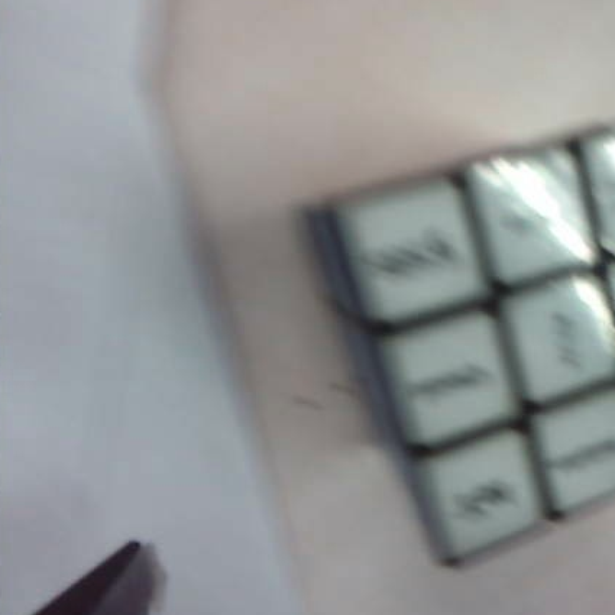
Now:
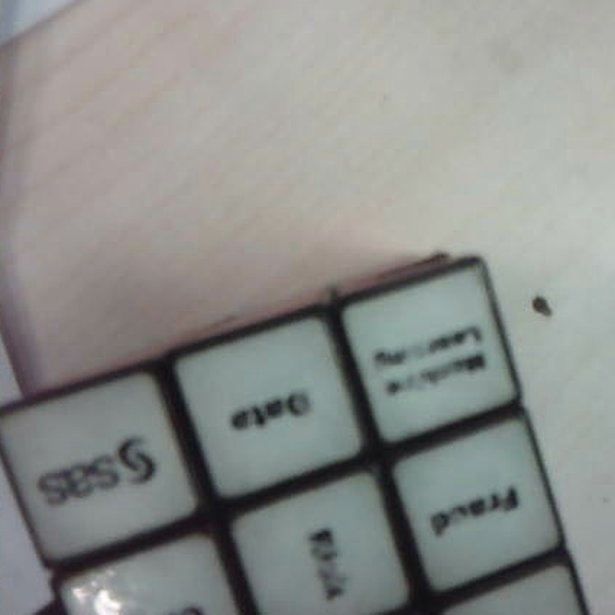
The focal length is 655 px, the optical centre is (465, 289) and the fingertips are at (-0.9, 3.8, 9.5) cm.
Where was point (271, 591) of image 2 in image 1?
[529, 357]
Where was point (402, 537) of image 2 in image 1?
out of view
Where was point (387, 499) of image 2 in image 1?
[608, 295]
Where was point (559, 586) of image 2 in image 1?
out of view
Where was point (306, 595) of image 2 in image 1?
[551, 362]
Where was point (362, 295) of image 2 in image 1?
[598, 136]
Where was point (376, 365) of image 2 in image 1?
[607, 191]
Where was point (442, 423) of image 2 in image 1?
out of view
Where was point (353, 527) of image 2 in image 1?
[585, 314]
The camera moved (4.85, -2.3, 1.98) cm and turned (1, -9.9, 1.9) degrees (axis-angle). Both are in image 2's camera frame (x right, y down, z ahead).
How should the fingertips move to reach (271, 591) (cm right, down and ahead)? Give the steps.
In image 1: (529, 357)
Lens distortion: small
Without the rotation = (529, 357) rotated by (-1, 9.9, -1.9) degrees = (649, 367)
Disparity in x = 649 − 271 = 378 px
Pixels from centre = 649 − 465 = 184 px
Depth = (focal length × move right − pixels from centre × move ahead) ÷ disparity = (655 × 4.85 − 184 × 1.98) ÷ 378 = (3176.75 − 364.32) ÷ 378 = 2812.43 ÷ 378 = 7.4 cm
Right of the camera = (x − centre x) × depth ÷ focal length = (271 − 465) × 7.4 ÷ 655 = -2.2 cm
Down from the camera = (y − centre y) × depth ÷ focal length = (591 − 289) × 7.4 ÷ 655 = 3.4 cm
Offset = (right, down, depth) − fingertips = (-2.2, 3.4, 7.4) − (-0.9, 3.8, 9.5) = (-1.3, -0.4, -2.1) cm
Would closing now pinch that exact spot? maybe
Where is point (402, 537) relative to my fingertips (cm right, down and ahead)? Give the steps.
In image 1: out of view, so can't triangulate
Estimated depth ≈ 7.8 cm
Right of the camera = (x − centre x) × depth ÷ focal length = (402 − 465) × 7.8 ÷ 655 = -0.8 cm
Down from the camera = (y − centre y) × depth ÷ focal length = (537 − 289) × 7.8 ÷ 655 = 3.0 cm
Offset = (right, down, depth) − fingertips = (-0.8, 3.0, 7.8) − (-0.9, 3.8, 9.5) = (0.1, -0.8, -1.7) cm
Would closing now pinch that exact spot? maybe
